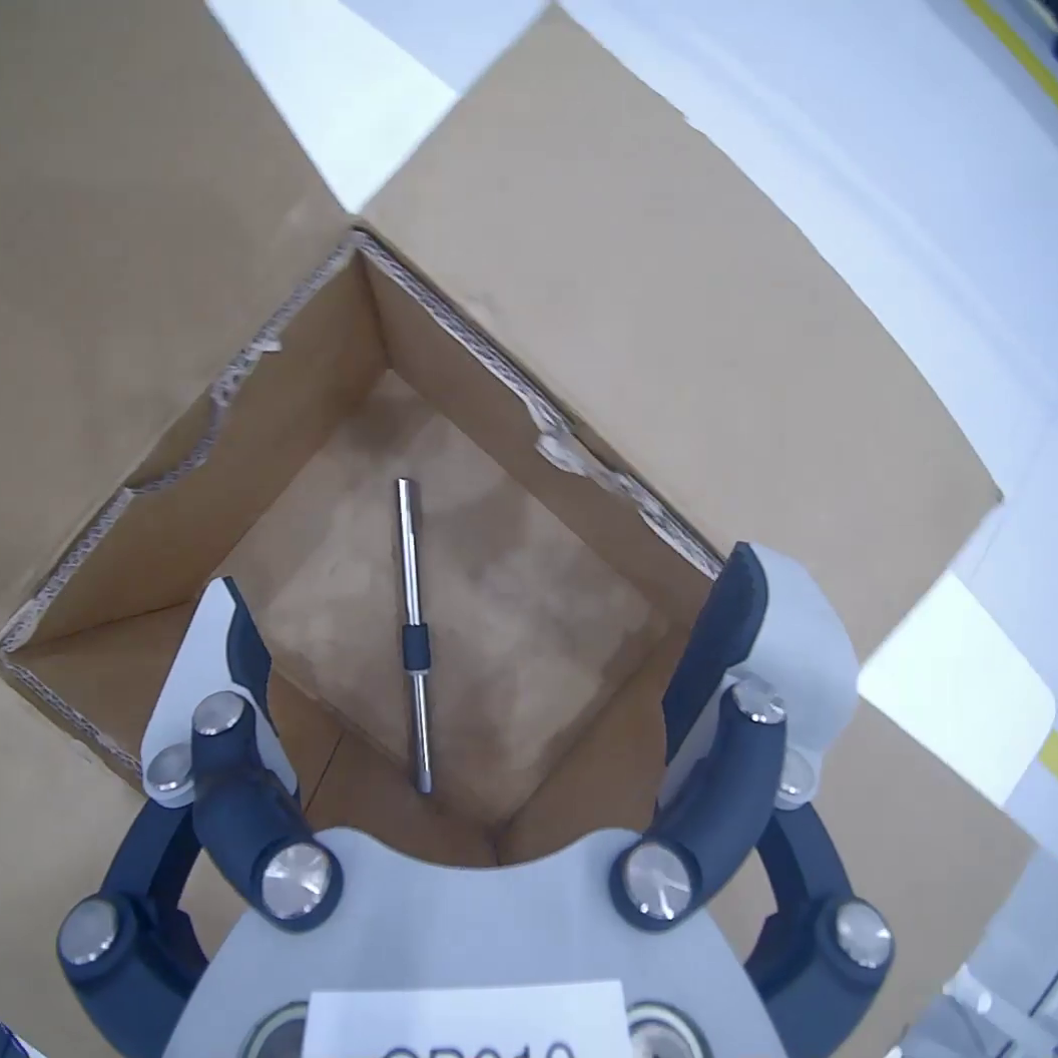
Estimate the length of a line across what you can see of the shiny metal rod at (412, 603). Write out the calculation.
Physical size ≈ 22.2 cm
Edge pixels: (403, 478), (426, 793)
Size in the image = √((426 − 403)² + (793 − 478)²) = 316 px
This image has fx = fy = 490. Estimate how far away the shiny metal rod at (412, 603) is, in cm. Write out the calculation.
Depth = focal length × physical size ÷ size in the image = 490 × 22.2 ÷ 316 = 34.4 cm
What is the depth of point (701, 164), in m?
0.203
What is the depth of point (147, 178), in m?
0.142
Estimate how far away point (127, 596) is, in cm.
25.0
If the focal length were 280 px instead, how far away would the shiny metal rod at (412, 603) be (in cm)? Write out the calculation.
Depth = focal length × physical size ÷ size in the image = 280 × 22.2 ÷ 316 = 19.7 cm
